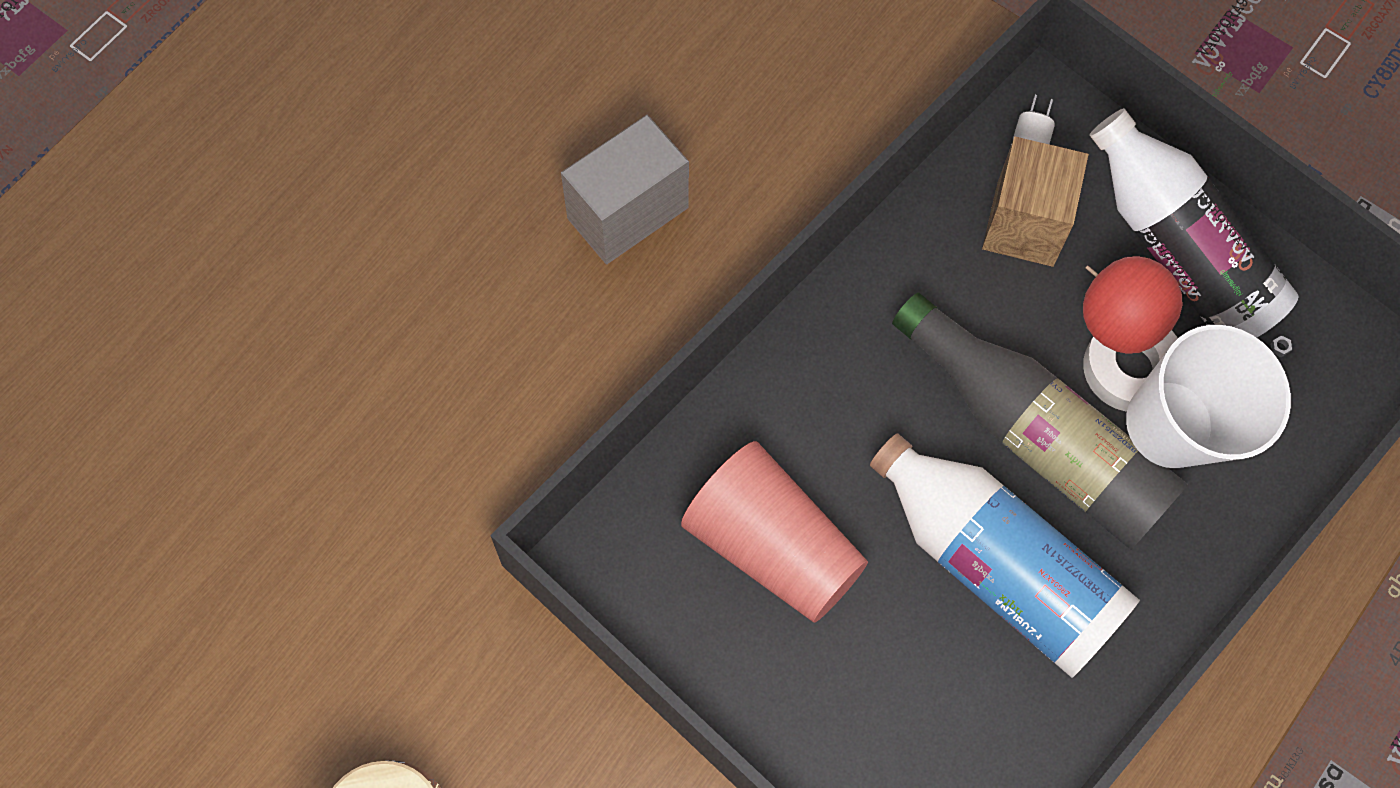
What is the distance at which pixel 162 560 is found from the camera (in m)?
1.162

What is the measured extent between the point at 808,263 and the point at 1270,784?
3.412 ft

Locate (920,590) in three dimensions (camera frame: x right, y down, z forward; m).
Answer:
(0.154, 0.137, 1.156)

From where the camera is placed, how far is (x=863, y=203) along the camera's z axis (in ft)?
4.030

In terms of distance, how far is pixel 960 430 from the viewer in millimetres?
1200

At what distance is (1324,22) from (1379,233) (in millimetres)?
1217

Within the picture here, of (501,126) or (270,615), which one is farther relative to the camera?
(501,126)

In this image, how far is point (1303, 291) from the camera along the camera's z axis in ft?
4.078

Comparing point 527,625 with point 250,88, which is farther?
point 250,88

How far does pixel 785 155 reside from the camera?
1.285m

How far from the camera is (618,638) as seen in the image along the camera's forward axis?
114.2cm

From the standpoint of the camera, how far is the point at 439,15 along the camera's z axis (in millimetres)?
1328

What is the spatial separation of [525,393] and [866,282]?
26.8 cm

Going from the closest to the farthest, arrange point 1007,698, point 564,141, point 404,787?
point 404,787 → point 1007,698 → point 564,141

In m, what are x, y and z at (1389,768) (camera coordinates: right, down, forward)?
(0.794, 0.431, 1.906)

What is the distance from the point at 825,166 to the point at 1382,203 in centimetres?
119.9

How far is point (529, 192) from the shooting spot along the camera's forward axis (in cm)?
127.1
